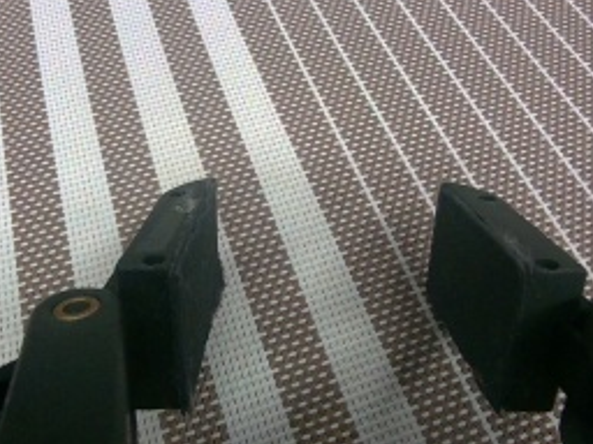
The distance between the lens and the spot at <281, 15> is 14.8 centimetres.
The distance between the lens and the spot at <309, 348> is 10.2 centimetres.
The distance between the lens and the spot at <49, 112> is 12.7 centimetres.
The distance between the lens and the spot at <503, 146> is 12.8 centimetres.
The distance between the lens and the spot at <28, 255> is 10.8 centimetres.
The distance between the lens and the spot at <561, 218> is 11.9 centimetres.
